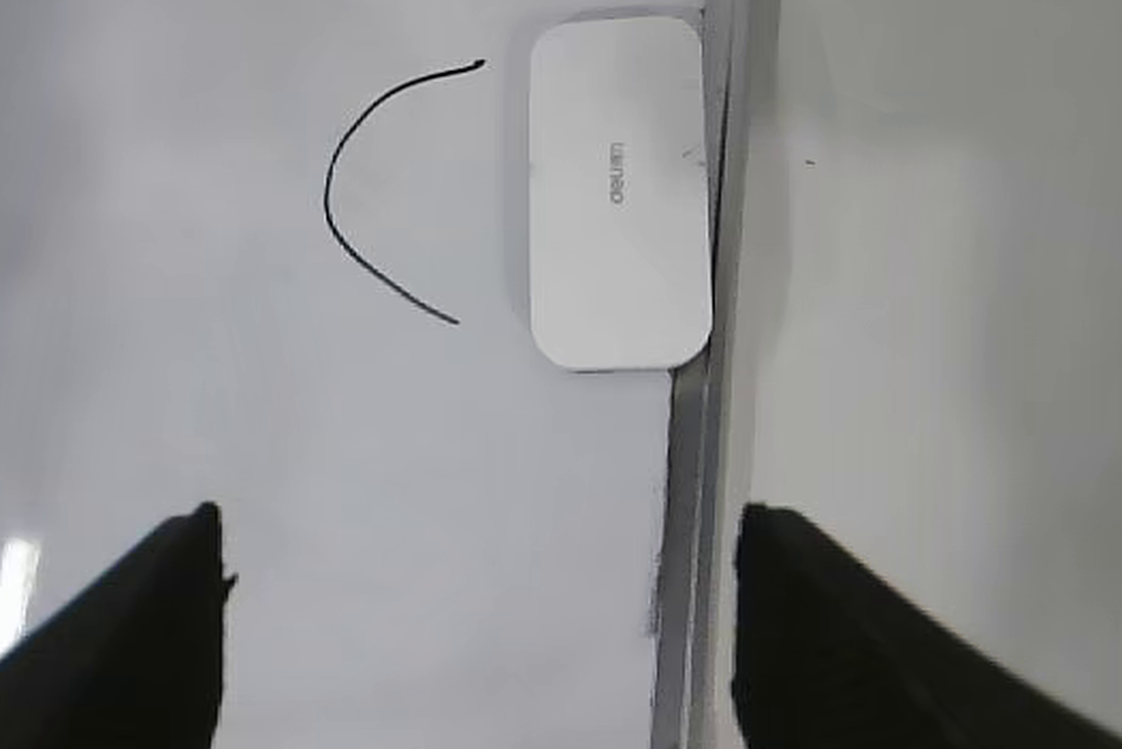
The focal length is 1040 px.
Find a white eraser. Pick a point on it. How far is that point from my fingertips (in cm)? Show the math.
Where the fingertips would meet: pixel (472, 579), depth ≈ 12.1 cm
White eraser: pixel (617, 94), depth ≈ 37.4 cm
Forward = object depth − fingertip depth = 37.4 − 12.1 = 25.3 cm
Right of the fingertips ≈ 4.9 cm
Down from the fingertips ≈ -12.0 cm
Straight-line distance = √(forward² + right² + down²) = √(25.3² + 4.9² + (-12.0)²) = 28.4 cm
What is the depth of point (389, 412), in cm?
38.7
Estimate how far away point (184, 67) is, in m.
0.434
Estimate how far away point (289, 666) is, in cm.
37.1
